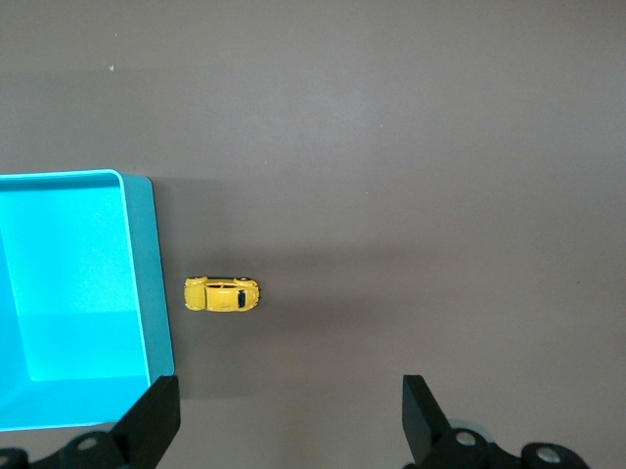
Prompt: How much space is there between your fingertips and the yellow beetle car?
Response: roughly 0.384 m

